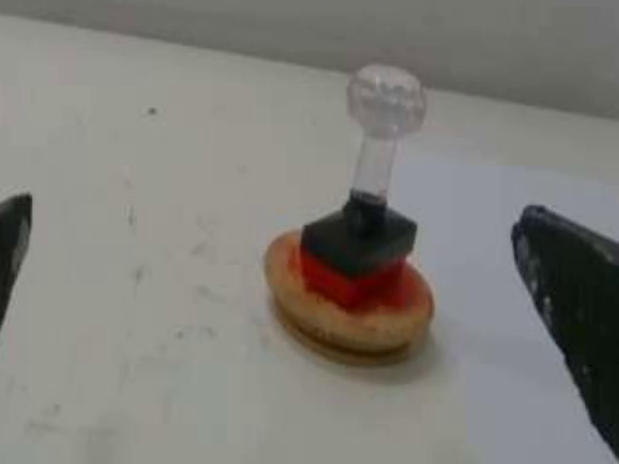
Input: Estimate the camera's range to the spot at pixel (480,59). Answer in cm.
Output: 64.1cm
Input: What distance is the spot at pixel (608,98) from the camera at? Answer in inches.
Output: 26.7in
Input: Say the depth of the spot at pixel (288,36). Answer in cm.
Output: 60.9cm
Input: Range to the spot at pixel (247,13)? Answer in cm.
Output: 60.0cm
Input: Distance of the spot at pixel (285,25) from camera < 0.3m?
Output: Nope
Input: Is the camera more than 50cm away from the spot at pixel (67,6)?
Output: Yep
